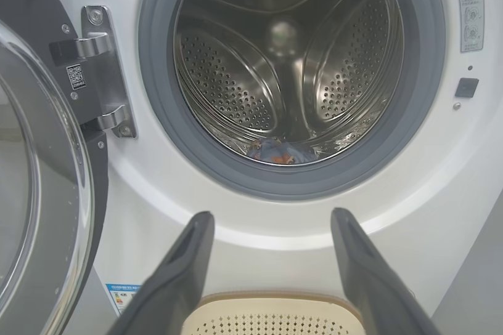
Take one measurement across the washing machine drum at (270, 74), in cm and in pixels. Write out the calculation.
Physical size: about 32.5 cm
Endpoints: (143, 74), (439, 74)
Size in pixels = 439 - 143 = 296 px
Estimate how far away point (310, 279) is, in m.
0.48
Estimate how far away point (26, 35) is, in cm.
22.2
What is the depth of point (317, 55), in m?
0.65
